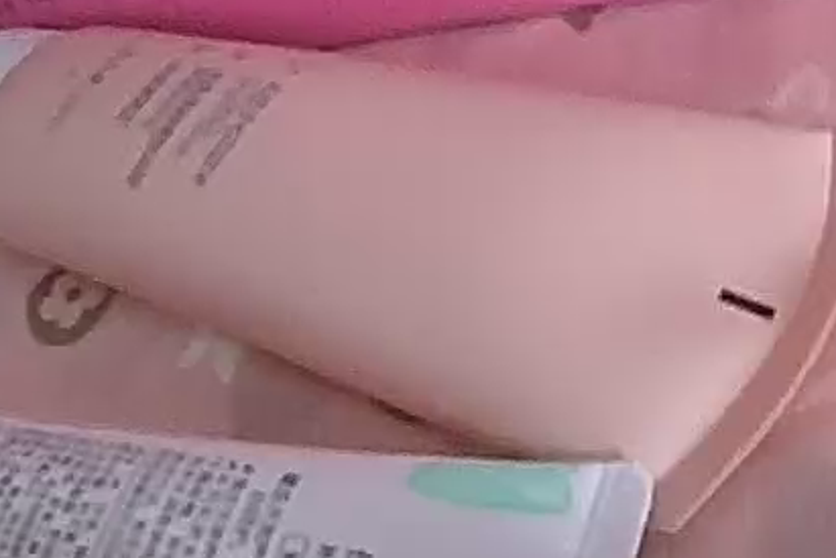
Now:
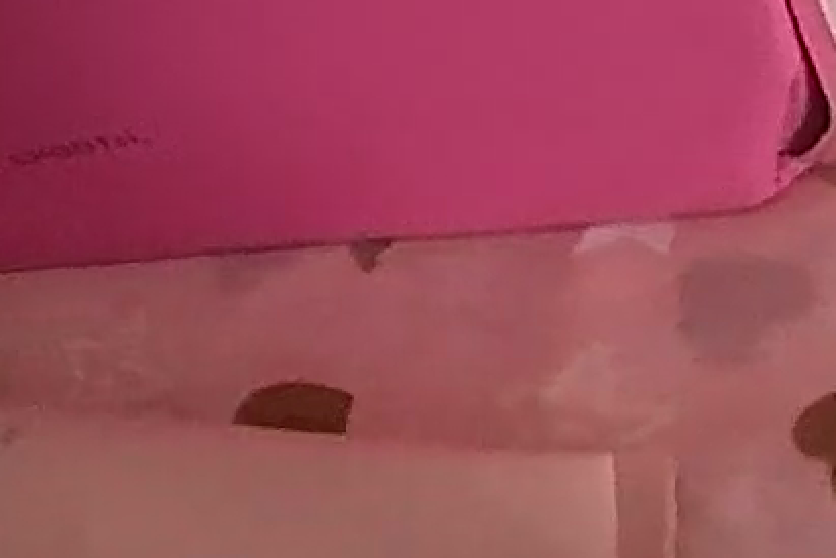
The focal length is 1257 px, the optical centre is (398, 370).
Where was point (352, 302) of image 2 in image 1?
[570, 56]
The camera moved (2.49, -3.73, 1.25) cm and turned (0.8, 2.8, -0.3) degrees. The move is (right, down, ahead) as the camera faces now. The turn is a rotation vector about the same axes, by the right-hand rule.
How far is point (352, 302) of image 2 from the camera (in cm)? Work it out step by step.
Match in image 1: (570, 56)
Lens distortion: too large to triangulate
Depth by eye: about 18.1 cm
